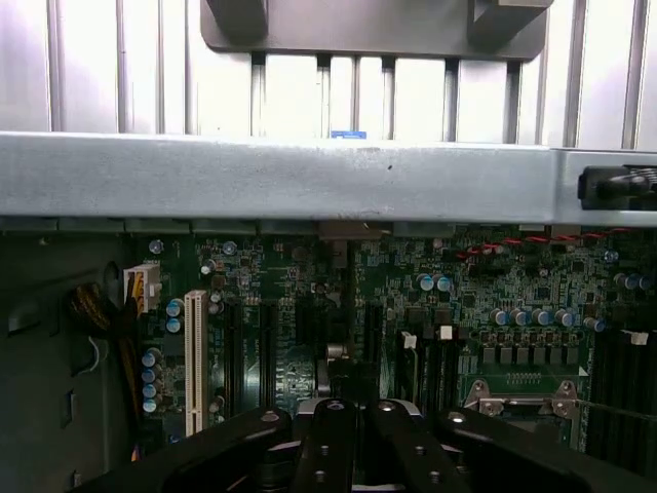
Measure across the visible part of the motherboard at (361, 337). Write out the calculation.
Actual span ≈ 27.5 cm
Opposite edges: (139, 337), (594, 338)
Span in pixels = √((594 − 139)² + (338 − 337)²) = 455 px
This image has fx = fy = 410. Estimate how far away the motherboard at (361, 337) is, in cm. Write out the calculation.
Distance from the camera = focal length × actual span / span in pixels = 410 × 27.5 / 455 = 24.8 cm
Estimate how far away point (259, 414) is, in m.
0.102
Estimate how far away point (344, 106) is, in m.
0.248
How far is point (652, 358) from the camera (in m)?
0.246
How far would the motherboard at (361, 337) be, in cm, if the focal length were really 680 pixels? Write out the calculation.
Distance from the camera = focal length × actual span / span in pixels = 680 × 27.5 / 455 = 41.1 cm
